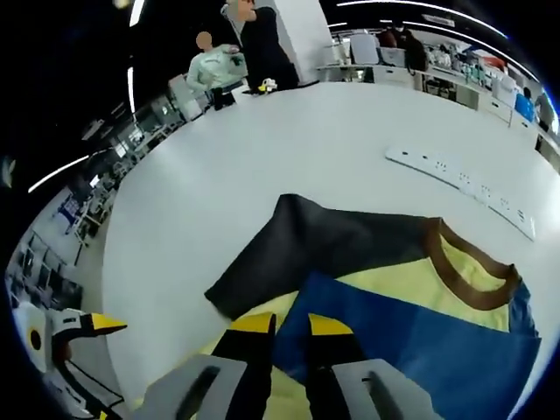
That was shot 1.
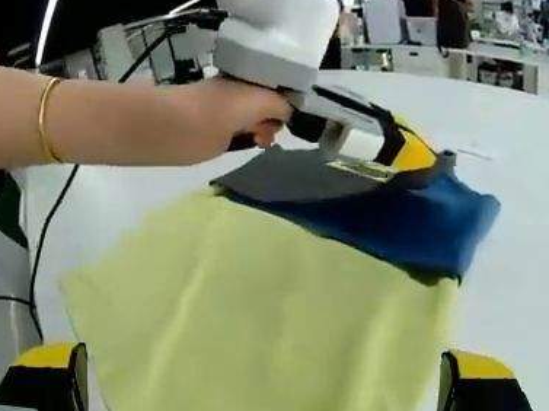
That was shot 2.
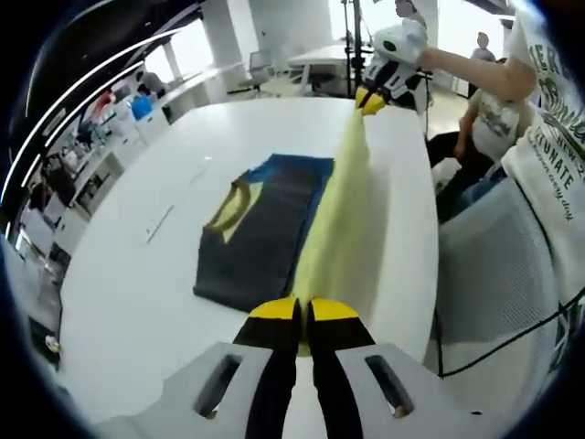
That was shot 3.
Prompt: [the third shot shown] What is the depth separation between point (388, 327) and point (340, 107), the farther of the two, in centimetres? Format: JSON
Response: {"value_cm": 38.0}

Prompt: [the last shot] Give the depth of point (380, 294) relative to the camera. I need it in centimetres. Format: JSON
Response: {"value_cm": 24.4}

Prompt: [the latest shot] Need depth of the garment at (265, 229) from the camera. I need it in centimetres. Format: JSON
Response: {"value_cm": 32.8}

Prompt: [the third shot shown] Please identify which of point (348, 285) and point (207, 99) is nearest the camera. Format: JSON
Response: {"value": "point (348, 285)"}

